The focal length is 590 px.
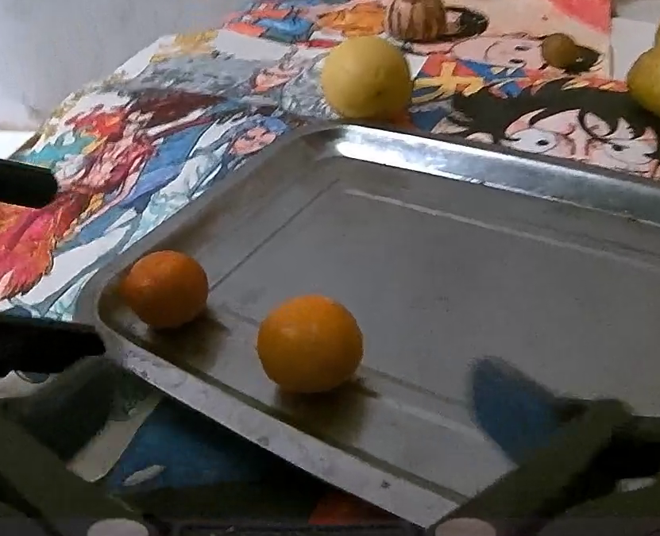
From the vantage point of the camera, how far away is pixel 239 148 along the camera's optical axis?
1.160 ft

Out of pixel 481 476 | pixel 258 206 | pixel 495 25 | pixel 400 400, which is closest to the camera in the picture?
pixel 481 476

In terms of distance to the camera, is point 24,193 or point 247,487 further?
point 24,193

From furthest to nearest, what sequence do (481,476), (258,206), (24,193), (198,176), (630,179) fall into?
(198,176) > (258,206) > (630,179) > (24,193) > (481,476)

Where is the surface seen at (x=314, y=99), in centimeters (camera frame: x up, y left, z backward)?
(11.6, 1.0, -40.1)

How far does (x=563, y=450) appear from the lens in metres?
0.077

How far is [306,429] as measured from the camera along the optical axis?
0.202m

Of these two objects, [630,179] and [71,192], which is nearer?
[630,179]

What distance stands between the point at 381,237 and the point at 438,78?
179 mm

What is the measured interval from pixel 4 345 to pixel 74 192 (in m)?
0.230

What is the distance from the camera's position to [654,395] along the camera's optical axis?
188 millimetres

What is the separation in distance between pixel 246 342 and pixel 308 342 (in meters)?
0.055

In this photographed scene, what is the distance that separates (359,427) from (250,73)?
32.9 cm

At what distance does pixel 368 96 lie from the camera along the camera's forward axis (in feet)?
1.107

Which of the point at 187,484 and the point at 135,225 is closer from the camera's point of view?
the point at 187,484

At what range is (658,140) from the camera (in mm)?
316

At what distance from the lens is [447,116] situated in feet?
1.197

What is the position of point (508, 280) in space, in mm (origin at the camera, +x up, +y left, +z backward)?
(-6, -76, -246)

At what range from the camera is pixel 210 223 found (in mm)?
293

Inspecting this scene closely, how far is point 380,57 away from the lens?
337mm

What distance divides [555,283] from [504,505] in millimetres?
192

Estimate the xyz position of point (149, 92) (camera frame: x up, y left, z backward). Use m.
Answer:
(0.132, 0.136, -0.421)
